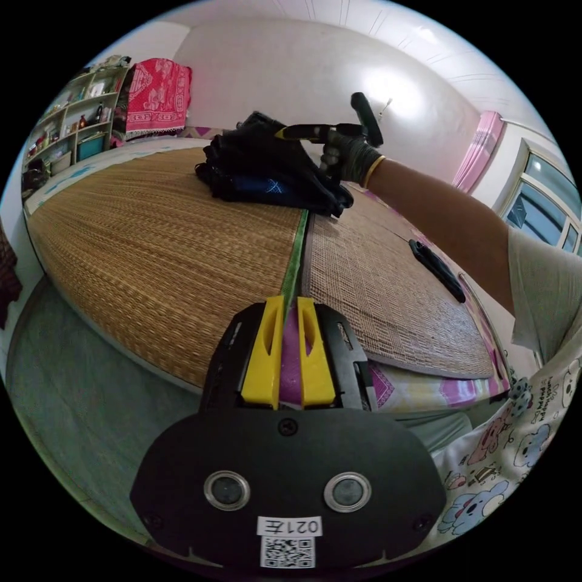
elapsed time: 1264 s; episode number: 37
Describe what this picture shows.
A fisheye view of a bedroom shows a gloved hand holding a handheld tool over a pile of dark fabric on woven mats, with a black and yellow gripper in the foreground.
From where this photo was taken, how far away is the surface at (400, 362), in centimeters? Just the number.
22.9
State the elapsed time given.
1264 s
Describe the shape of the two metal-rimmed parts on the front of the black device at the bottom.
They are round, like a pair of circles.
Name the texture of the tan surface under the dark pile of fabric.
A woven, straw-like texture
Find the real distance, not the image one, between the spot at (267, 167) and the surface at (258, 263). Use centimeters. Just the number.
25.1
